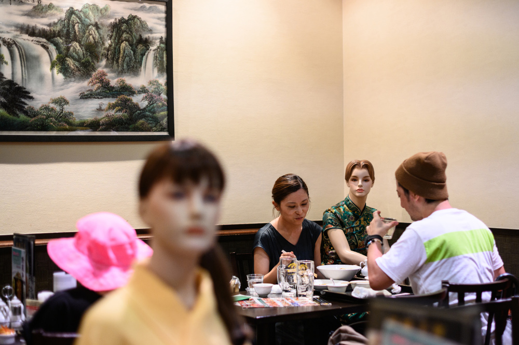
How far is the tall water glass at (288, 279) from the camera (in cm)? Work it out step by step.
Endpoints: (287, 256), (286, 296)
Actual size: about 20.5 cm
Size in the image = sqrt((287 - 286)^2 + (296 - 256)^2) = 40 px
Focal length: about 470 px
Distance from the camera = focal length * actual size / size in the image = 470 * 20.5 / 40 = 240.9 cm
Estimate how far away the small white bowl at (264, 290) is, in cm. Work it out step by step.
Endpoints: (253, 285), (273, 285)
Actual size: about 10.2 cm
Size in the image = 273 - 253 = 20 px
Distance from the camera = focal length * actual size / size in the image = 470 * 10.2 / 20 = 239.7 cm
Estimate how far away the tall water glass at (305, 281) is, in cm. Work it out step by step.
Endpoints: (305, 260), (305, 297)
Actual size: about 18.1 cm
Size in the image = 297 - 260 = 37 px
Distance from the camera = focal length * actual size / size in the image = 470 * 18.1 / 37 = 229.9 cm
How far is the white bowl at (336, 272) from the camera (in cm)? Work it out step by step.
Endpoints: (316, 267), (360, 270)
Actual size: about 23.8 cm
Size in the image = sqrt((360 - 316)^2 + (270 - 267)^2) = 44 px
Distance from the camera = focal length * actual size / size in the image = 470 * 23.8 / 44 = 254.2 cm
